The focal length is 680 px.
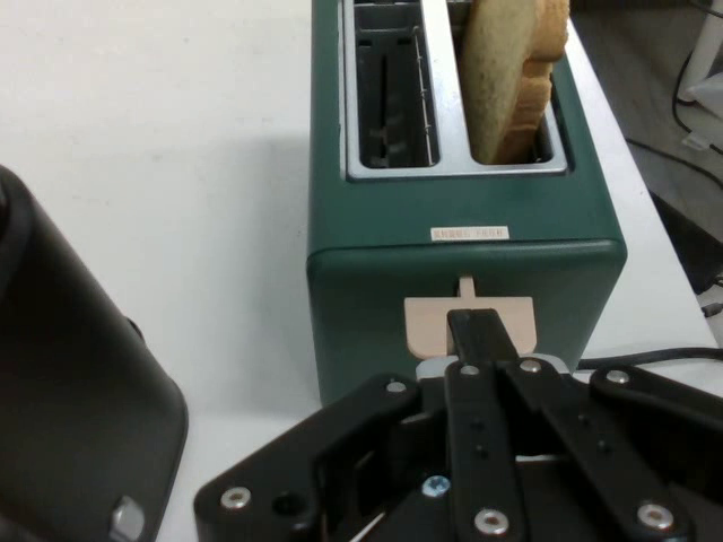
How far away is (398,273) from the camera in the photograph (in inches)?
10.70

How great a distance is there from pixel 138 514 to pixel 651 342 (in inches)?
12.19

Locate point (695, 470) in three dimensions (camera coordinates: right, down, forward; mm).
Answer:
(65, 39, 135)

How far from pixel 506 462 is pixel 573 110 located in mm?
239

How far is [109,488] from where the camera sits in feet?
0.998

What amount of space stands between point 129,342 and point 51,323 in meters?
0.070

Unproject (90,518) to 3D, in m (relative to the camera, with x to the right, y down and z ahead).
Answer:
(-0.114, 0.105, 0.290)

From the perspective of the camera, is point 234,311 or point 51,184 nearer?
point 234,311

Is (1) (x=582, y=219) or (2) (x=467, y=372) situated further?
(1) (x=582, y=219)

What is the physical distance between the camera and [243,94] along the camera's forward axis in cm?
56.6

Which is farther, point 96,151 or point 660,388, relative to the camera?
point 96,151

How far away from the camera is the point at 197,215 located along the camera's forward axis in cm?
49.1

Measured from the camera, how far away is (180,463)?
38.7 cm

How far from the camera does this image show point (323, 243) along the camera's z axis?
0.272 meters

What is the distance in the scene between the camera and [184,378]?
417mm

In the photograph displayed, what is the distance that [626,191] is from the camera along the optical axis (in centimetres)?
49.5

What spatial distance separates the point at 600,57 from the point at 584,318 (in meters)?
1.312

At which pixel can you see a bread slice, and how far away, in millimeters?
(513, 78), 307 millimeters
